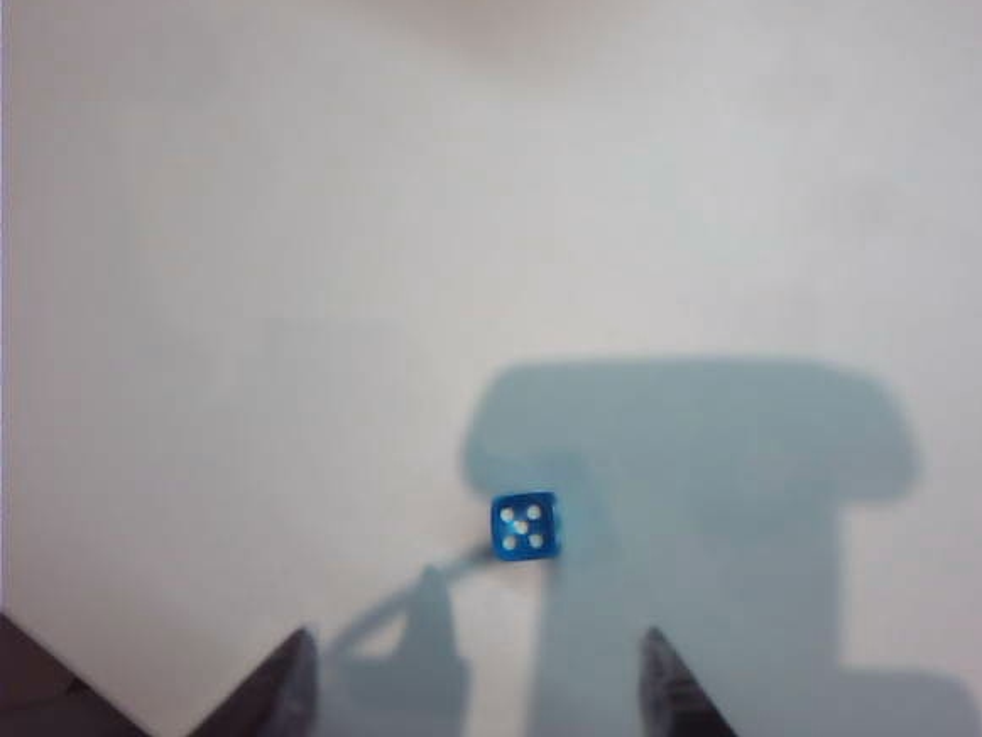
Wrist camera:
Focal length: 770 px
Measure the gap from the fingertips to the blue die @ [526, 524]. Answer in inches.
roughly 1.6 inches
